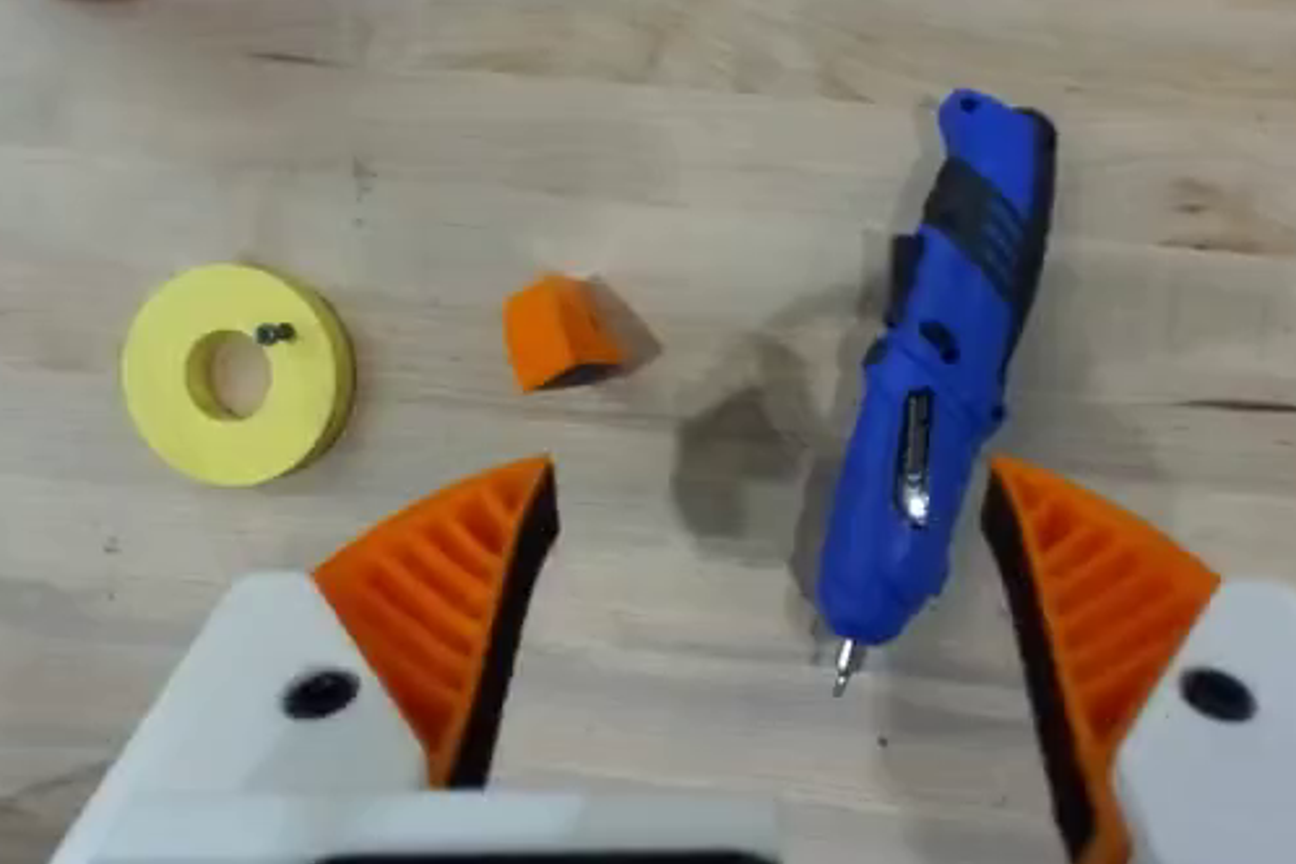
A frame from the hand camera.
I'd like to know the width of the blue screwdriver located at (x=925, y=383).
(A) 0.017 meters
(B) 0.054 meters
(C) 0.009 meters
(D) 0.030 meters
(B)
Check the length of the blue screwdriver located at (x=925, y=383).
(A) 0.355 meters
(B) 0.118 meters
(C) 0.068 meters
(D) 0.204 meters
(D)
camera to the blue screwdriver located at (x=925, y=383) distance pls
(A) 0.343 meters
(B) 0.097 meters
(C) 0.225 meters
(D) 0.148 meters
(A)
